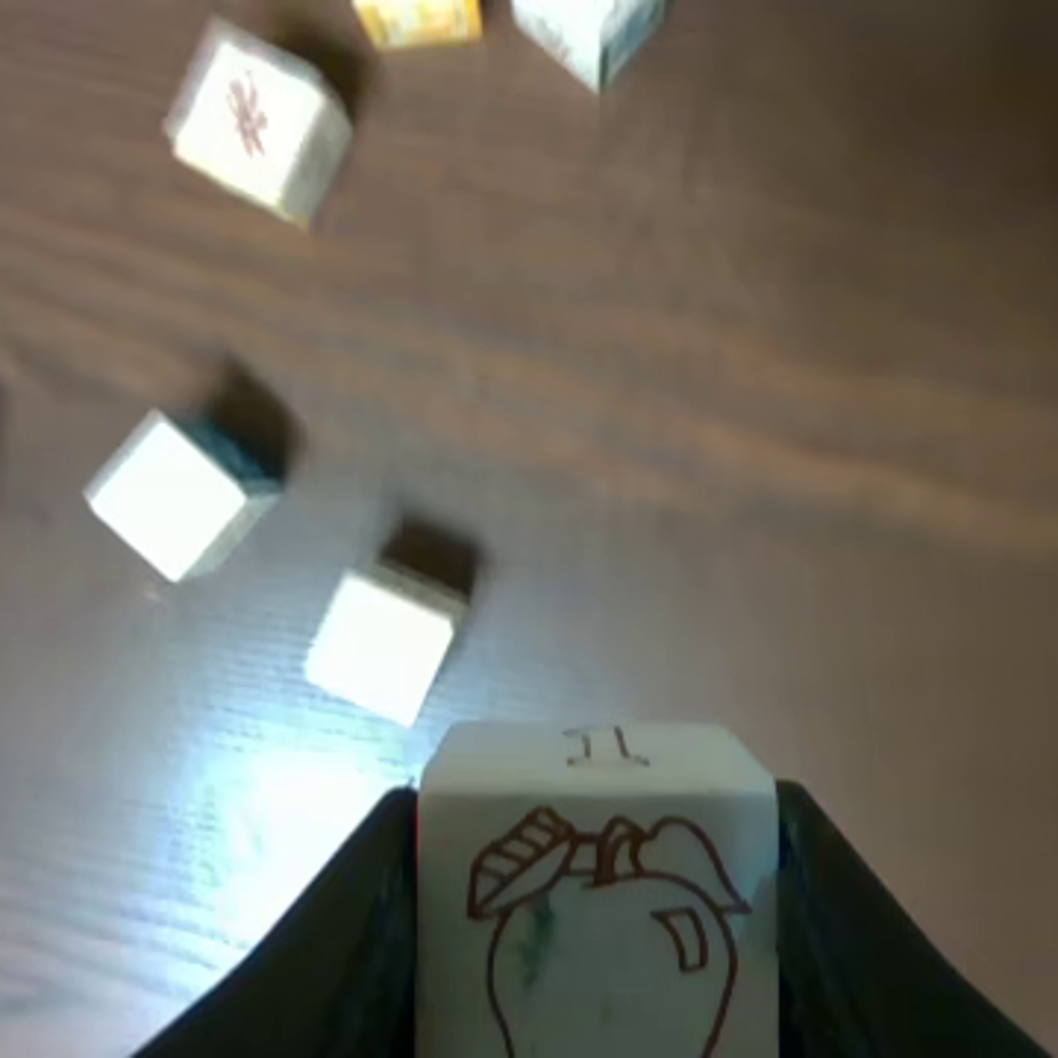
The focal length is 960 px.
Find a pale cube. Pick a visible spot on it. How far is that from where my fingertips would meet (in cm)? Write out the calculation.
Where the fingertips would meet: at (580, 875), depth ≈ 9.5 cm
Pale cube: at (601, 827), depth ≈ 8.0 cm
Ahead = object depth − fingertip depth = 8.0 − 9.5 = -1.5 cm
Right of the fingertips ≈ 0.2 cm
Down from the fingertips ≈ -0.9 cm
Distance = √(ahead² + right² + down²) = √((-1.5)² + 0.2² + (-0.9)²) = 1.8 cm
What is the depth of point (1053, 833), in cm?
27.9
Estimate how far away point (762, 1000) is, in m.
0.080
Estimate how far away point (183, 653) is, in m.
0.275
